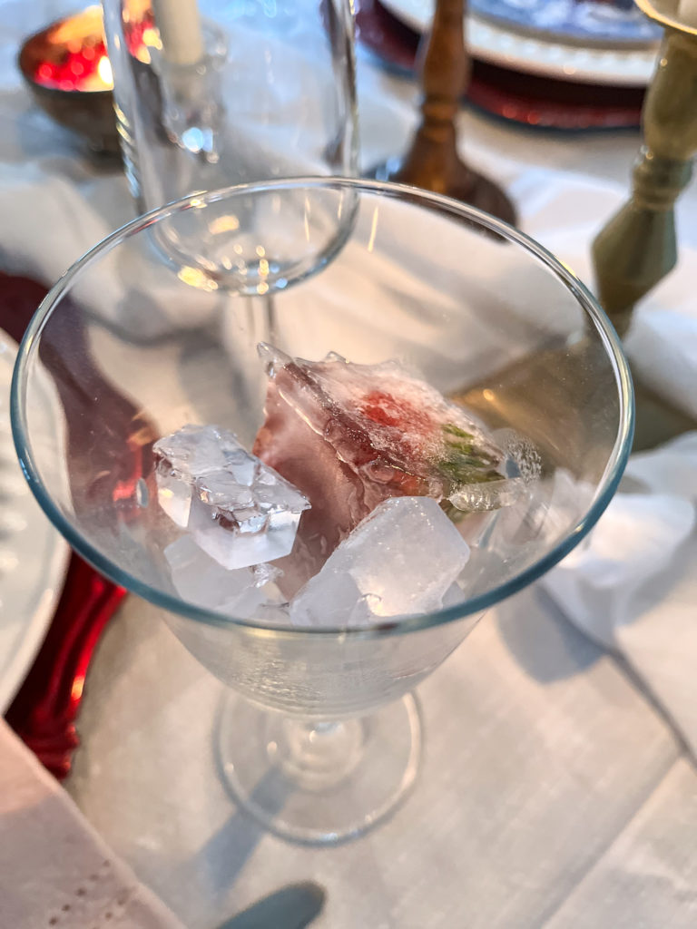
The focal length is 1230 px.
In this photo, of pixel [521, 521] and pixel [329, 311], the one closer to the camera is pixel [521, 521].
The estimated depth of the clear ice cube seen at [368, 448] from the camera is 0.20 m.
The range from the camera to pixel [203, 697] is 0.25 m.
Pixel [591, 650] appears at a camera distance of 0.26 m.
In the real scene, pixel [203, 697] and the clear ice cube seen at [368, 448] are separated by 0.08 m, point to point.
